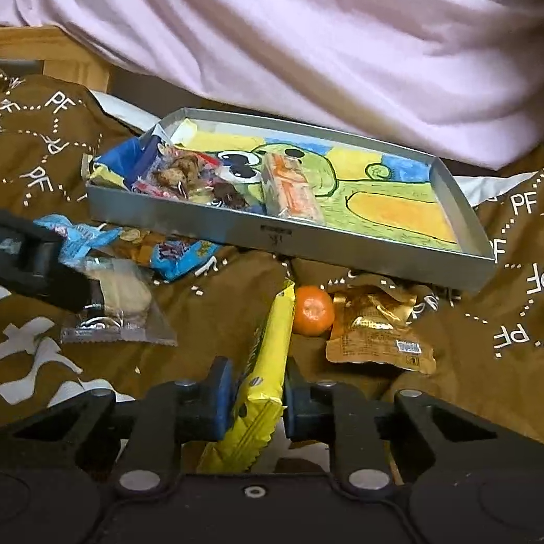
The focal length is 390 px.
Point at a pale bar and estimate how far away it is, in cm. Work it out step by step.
Location: (293, 189)
Endpoints: (264, 194), (311, 186)
Apparent size = √((311 - 264)² + (194 - 186)²) = 48 px
Real size ≈ 4.3 cm
Distance from the camera = focal length · real size / apparent size = 390 · 4.3 / 48 = 34.9 cm
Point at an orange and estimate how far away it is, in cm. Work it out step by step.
Location: (312, 309)
Endpoints: (312, 337), (316, 286)
Apparent size = √((316 - 312)² + (337 - 286)²) = 51 px
Real size ≈ 3.3 cm
Distance from the camera = focal length · real size / apparent size = 390 · 3.3 / 51 = 25.2 cm
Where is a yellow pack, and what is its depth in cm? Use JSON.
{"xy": [264, 373], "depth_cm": 11.0}
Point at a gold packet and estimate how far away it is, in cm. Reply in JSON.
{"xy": [377, 331], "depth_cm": 22.2}
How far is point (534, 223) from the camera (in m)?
0.319
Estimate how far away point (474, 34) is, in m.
0.423
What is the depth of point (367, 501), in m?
0.051
